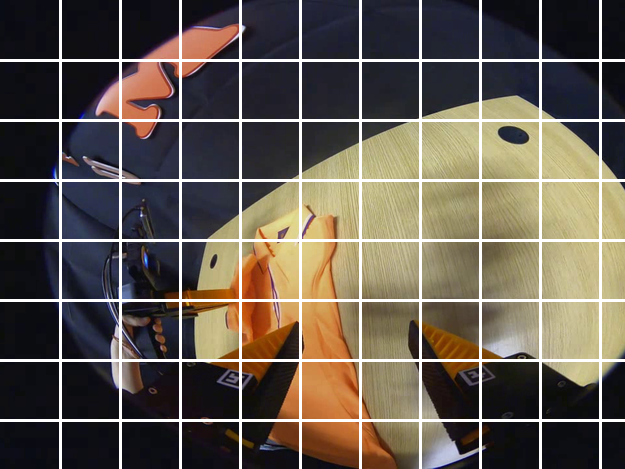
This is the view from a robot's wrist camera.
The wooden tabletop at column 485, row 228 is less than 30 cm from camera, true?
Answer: Yes
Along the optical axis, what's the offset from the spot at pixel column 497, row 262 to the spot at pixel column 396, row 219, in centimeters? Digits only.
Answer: 11.5
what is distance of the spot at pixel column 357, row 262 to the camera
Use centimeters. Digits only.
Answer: 27.6
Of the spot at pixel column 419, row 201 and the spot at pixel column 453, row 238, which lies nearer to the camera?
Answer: spot at pixel column 453, row 238
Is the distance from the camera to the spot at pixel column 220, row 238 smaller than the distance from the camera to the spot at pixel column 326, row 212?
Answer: No
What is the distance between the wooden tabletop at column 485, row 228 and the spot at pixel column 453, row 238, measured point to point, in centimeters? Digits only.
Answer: 4.2
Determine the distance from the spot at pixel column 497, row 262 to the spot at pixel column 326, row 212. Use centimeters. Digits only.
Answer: 28.5
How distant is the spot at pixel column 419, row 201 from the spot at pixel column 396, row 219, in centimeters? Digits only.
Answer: 4.4
